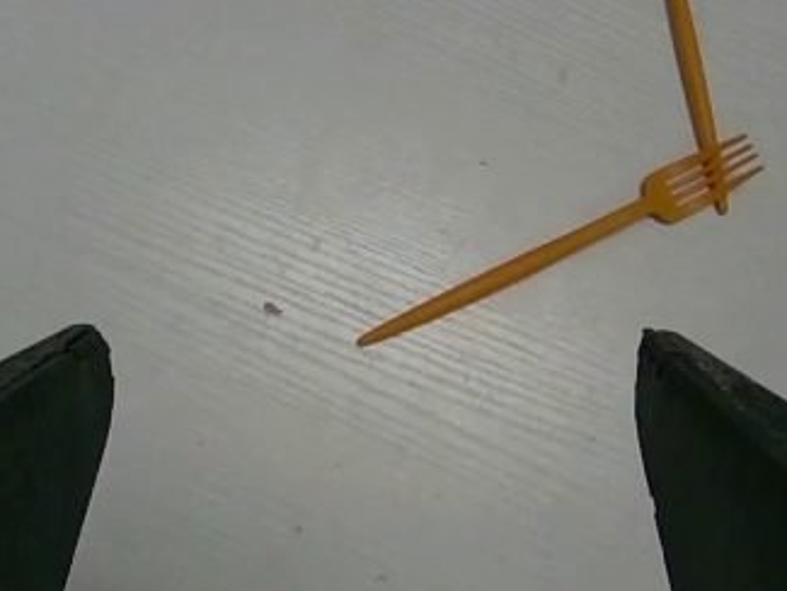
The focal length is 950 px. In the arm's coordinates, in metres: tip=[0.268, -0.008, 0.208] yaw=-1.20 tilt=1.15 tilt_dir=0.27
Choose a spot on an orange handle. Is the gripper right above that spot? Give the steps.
Orange handle: at (633, 211)
Spot straight below the gripper: (271, 427)
Error right in the picture ≈ 0.141 m
Error up in the picture ≈ 0.087 m
Picture right, in the arm's axes = (cos(yaw), sin(yaw)) = (cos(-1.20), sin(-1.20)) = (0.362, -0.932)
Picture up, in the arm's axes = (-sin(yaw), cos(yaw)) = (0.932, 0.362)
Move = error right * picture right + error up * picture up = 0.141 * (0.362, -0.932) + 0.087 * (0.932, 0.362) = (0.132, -0.100) m
Target = tip + move = (0.268, -0.008) + (0.132, -0.100) = (0.400, -0.108) m
Length of the move = sqrt(0.132^2 + (-0.100)^2) = 0.166 m
Lined up (within 0.02 m)? 0.166 >= 0.02, so no
